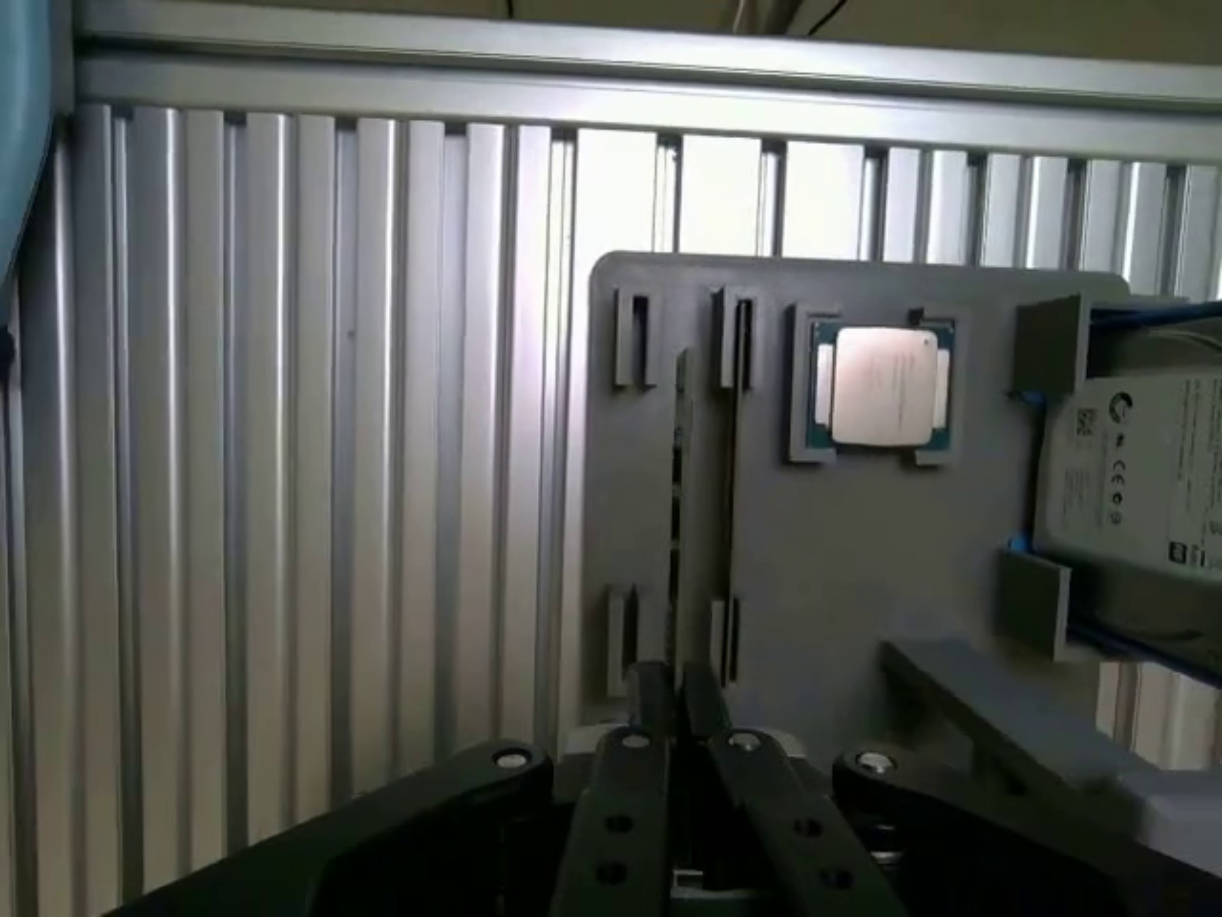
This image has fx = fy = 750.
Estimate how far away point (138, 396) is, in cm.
27.7
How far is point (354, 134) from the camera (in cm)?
27.7
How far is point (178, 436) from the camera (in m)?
0.279
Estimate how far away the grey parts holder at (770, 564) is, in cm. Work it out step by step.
True size ≈ 16.9 cm
Opposite edges: (584, 502), (1027, 519)
Apparent size = √((1027 - 584)² + (519 - 502)²) = 443 px
Distance from the camera = focal length · true size / apparent size = 750 · 16.9 / 443 = 28.6 cm
